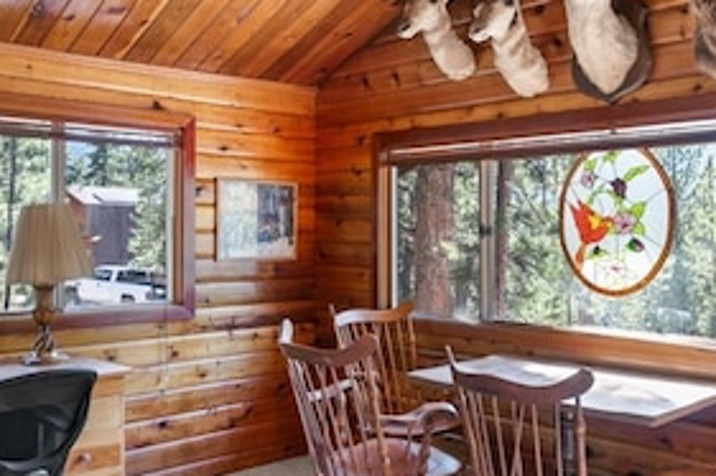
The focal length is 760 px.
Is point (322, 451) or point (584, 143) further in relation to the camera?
point (584, 143)

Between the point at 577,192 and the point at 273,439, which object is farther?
the point at 273,439

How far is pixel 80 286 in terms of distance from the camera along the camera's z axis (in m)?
4.06

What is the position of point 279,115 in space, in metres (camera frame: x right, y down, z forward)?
(-0.53, -0.81, 4.93)

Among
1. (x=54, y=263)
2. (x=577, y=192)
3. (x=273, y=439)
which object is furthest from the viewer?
(x=273, y=439)

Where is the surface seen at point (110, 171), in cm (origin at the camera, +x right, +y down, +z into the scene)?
(-140, -37, 416)

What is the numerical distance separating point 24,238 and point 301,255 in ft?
6.90

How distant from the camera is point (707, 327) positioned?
11.5 ft

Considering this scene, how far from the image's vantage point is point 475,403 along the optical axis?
2.56m

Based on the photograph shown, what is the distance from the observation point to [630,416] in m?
2.78

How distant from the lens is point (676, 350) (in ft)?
11.4

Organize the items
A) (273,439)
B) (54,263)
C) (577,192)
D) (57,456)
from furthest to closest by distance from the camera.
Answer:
1. (273,439)
2. (577,192)
3. (54,263)
4. (57,456)

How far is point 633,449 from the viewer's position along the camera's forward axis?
3.66 m

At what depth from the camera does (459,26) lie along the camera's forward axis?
4284mm

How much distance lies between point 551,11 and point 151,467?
10.6 ft

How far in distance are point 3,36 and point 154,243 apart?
141 centimetres

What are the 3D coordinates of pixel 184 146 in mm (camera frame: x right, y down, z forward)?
(-1029, -544, 4388)

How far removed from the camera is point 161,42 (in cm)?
406

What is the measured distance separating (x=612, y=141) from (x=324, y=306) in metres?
2.21

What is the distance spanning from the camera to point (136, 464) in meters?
4.17

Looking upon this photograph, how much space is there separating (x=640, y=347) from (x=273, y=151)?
2488 millimetres

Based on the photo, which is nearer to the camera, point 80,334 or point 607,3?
point 607,3

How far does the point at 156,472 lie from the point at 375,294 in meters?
1.65
